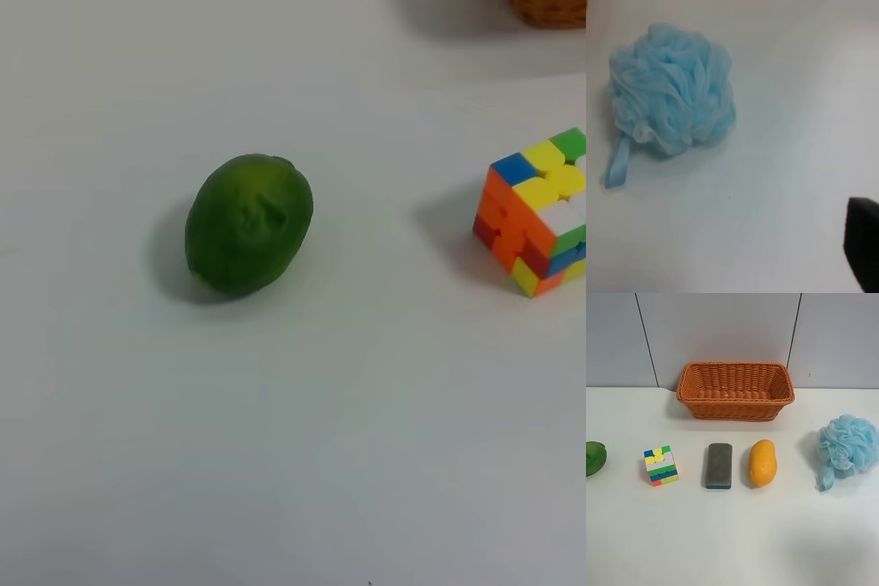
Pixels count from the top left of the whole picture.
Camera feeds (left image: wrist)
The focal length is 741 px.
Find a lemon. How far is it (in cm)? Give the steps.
Pixel: (248, 224)
Edges: (216, 291), (277, 157)
Apparent size = √((277 − 216)² + (291 − 157)²) = 147 px
Actual size ≈ 6.6 cm
Depth = focal length × actual size / apparent size = 741 × 6.6 / 147 = 33.3 cm
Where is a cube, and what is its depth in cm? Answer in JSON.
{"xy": [555, 212], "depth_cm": 30.8}
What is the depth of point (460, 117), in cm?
40.7
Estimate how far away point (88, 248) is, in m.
0.376
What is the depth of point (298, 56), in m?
0.446
